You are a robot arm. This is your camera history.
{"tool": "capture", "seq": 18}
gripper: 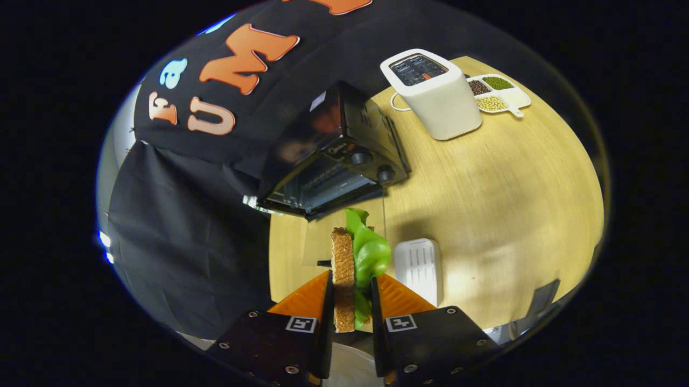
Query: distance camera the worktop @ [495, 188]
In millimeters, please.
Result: About 226 millimetres.
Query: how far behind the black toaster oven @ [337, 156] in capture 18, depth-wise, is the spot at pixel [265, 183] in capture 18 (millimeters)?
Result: About 123 millimetres.
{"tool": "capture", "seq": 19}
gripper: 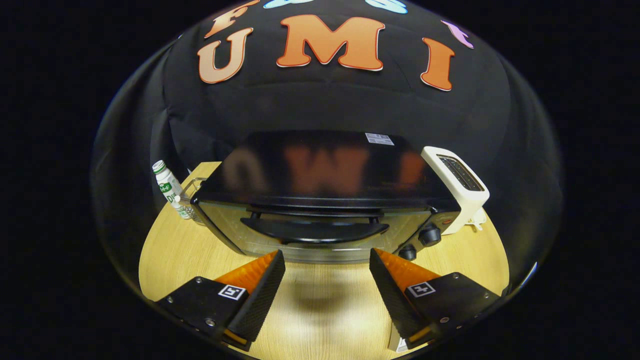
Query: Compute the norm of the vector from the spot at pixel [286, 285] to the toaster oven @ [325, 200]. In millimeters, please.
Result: About 211 millimetres.
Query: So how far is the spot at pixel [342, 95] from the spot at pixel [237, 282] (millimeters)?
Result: About 567 millimetres.
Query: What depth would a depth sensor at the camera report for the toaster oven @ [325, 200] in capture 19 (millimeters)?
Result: About 140 millimetres.
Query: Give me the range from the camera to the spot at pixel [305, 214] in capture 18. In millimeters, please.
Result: About 483 millimetres.
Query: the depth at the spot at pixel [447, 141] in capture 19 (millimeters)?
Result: About 544 millimetres.
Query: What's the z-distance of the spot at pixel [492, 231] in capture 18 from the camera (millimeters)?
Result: About 216 millimetres.
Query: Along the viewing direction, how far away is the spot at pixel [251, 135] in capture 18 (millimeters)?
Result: About 742 millimetres.
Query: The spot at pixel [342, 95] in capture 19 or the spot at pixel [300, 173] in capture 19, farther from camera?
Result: The spot at pixel [342, 95] in capture 19.
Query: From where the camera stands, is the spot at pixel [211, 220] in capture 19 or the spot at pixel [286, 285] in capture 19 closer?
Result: The spot at pixel [211, 220] in capture 19.
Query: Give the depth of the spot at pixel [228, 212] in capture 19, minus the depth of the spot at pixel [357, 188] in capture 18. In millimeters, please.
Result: -254 millimetres.
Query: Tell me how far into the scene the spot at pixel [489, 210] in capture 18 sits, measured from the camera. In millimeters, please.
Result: About 228 millimetres.
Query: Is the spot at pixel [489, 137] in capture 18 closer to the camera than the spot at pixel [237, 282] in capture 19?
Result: No.
